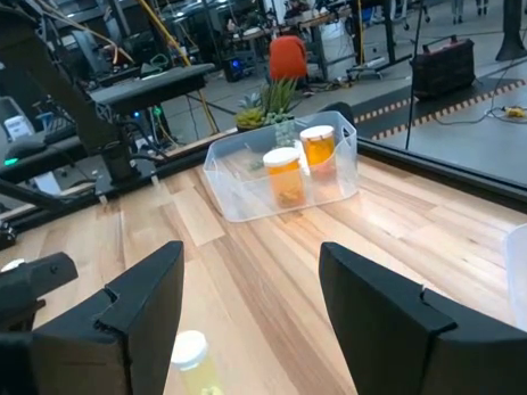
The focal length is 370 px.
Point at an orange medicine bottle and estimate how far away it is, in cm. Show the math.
Position in the image: (281, 159)
Opposite edges: (280, 148), (290, 207)
Apparent span = √((290 − 280)² + (207 − 148)²) = 60 px
Physical span ≈ 7.9 cm
Distance = focal length × physical span / apparent span = 370 × 7.9 / 60 = 48.7 cm
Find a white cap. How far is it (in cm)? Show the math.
Position in the image: (190, 344)
Opposite edges: (185, 370), (194, 331)
Apparent span = √((194 − 185)² + (370 − 331)²) = 40 px
Physical span ≈ 2.5 cm
Distance = focal length × physical span / apparent span = 370 × 2.5 / 40 = 23.1 cm
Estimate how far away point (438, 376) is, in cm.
5.8
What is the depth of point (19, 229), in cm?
71.1
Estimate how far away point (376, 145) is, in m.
0.57
